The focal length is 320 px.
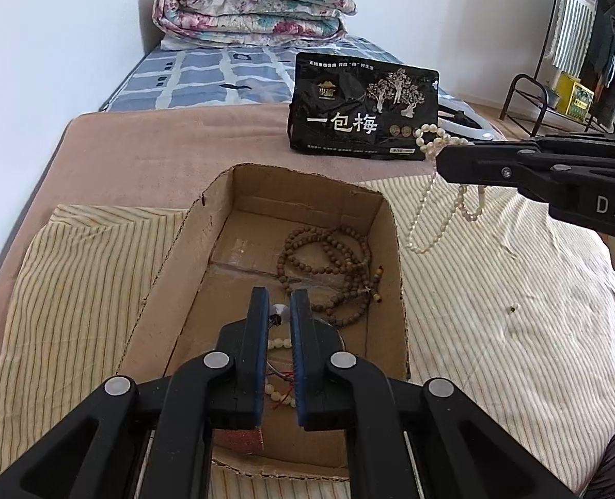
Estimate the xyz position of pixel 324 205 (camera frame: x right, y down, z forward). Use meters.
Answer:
(0.017, -0.046, 0.331)

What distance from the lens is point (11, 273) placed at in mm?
233

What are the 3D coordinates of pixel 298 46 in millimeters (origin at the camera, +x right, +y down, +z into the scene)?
(-20, -744, 1004)

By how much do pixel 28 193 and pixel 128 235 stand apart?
213 millimetres

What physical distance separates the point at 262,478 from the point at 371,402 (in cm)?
17.5

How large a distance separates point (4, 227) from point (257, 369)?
407 millimetres

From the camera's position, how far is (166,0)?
72.4cm

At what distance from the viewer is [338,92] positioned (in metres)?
0.417

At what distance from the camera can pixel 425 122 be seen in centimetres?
45.3

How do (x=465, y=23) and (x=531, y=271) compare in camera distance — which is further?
(x=465, y=23)

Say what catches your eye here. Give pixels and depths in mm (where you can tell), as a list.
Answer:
- small pale bead [280, 311]
- black bag [361, 114]: 440 mm
- pale bead bracelet [273, 393]
- striped cloth [508, 305]: 313 mm
- box [392, 264]: 265 mm

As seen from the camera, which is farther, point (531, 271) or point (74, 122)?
point (74, 122)

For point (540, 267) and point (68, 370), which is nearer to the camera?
point (68, 370)

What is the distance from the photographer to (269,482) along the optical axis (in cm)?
18.0

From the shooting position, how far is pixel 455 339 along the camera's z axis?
278 mm

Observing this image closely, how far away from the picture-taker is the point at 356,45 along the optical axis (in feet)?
4.034

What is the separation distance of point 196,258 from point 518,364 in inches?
13.25

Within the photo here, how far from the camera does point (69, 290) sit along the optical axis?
24.1 cm
